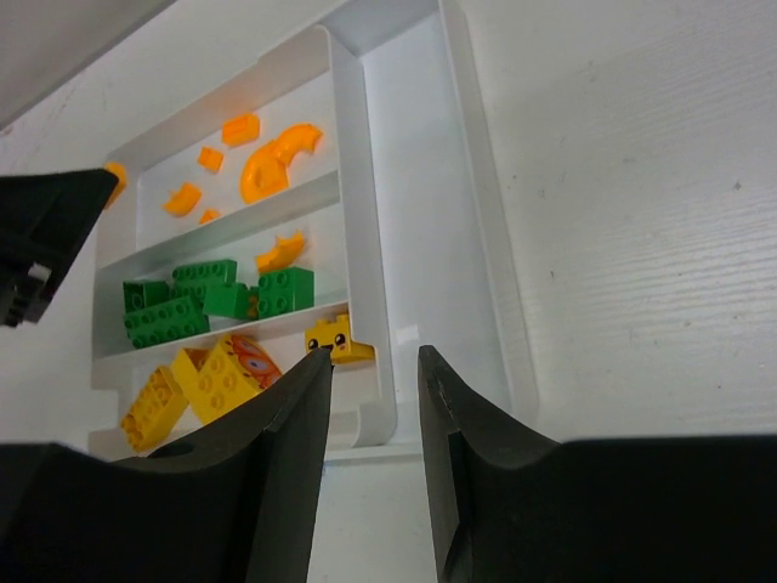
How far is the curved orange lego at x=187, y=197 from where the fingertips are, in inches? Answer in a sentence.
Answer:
The separation between the fingertips and the curved orange lego at x=187, y=197 measures 12.3 inches.
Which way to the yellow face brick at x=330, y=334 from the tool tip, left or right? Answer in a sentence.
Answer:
Relative to the end effector, the yellow face brick at x=330, y=334 falls on the left.
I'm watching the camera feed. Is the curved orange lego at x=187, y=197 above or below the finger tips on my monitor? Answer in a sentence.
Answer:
In the 2D image, the curved orange lego at x=187, y=197 is above the finger tips.
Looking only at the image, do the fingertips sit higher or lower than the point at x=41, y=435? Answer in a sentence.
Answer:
In the image, the fingertips appear higher than the point at x=41, y=435.
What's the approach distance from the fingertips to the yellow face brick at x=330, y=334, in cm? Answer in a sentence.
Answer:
Along the tool axis, the yellow face brick at x=330, y=334 sits beyond the tool tip by 7.2 centimetres.
